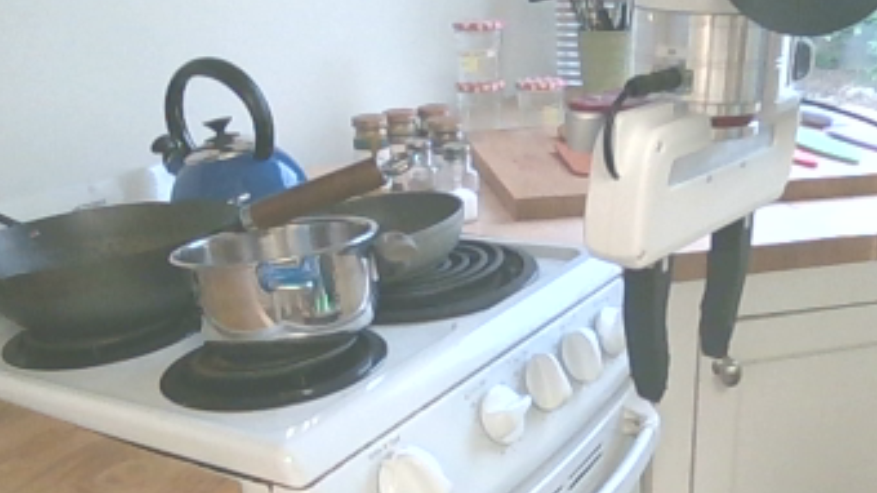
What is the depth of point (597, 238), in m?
0.544
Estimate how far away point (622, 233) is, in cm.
53.3
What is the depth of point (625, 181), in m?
0.526
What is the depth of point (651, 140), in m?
0.520
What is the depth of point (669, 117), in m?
0.531
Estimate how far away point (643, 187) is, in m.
0.524
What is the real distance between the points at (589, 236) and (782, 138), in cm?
18.3
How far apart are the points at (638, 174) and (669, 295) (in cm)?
9.6
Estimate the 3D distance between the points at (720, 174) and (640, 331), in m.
0.102
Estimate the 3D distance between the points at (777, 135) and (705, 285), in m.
0.105
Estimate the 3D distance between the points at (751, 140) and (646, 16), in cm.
11.4
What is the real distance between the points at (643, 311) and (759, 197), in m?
0.120
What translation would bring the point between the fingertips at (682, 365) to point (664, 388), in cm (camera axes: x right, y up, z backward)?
-1.8, -1.3, 4.0
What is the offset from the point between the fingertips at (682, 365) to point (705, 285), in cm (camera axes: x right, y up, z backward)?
1.9, 5.3, -1.7
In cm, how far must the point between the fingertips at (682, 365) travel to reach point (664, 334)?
6.4
